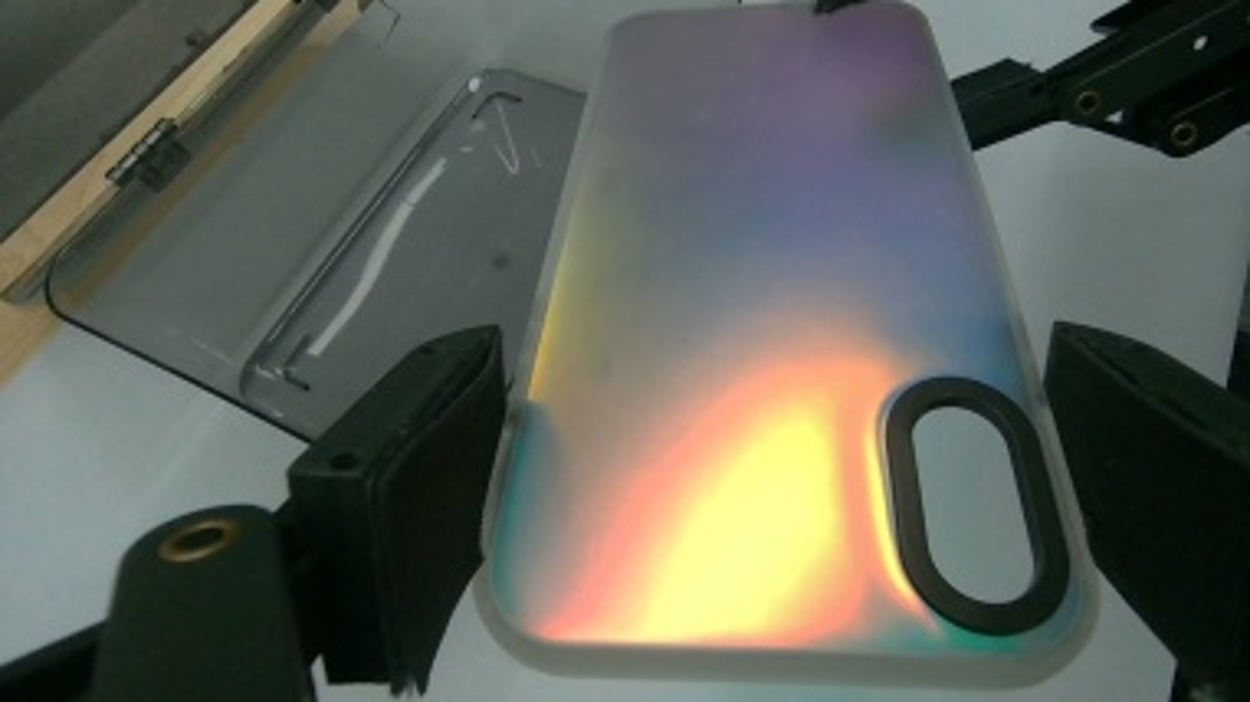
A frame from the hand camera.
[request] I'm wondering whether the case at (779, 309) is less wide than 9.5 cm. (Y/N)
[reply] Y
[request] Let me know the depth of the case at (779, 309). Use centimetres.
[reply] about 9.4 cm
